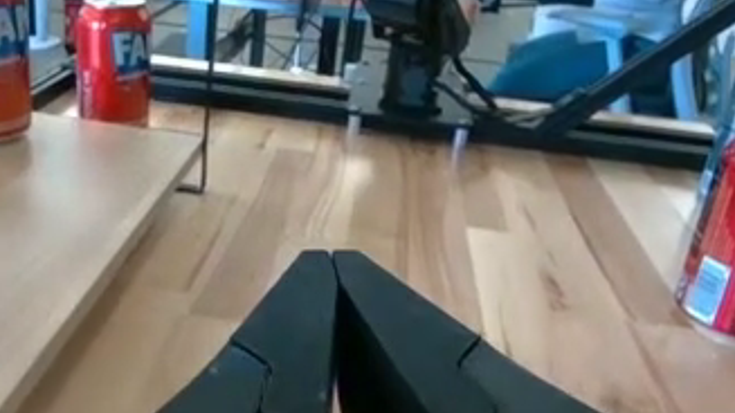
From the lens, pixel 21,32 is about 17.9 inches away.
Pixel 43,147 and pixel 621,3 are 69.4 inches apart.
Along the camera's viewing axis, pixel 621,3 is 76.4 inches out.
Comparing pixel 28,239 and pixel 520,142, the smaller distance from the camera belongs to pixel 28,239.
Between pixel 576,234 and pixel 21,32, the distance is 17.2 inches.
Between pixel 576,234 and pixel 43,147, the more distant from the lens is pixel 576,234.
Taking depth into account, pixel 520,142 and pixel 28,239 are 20.7 inches apart.
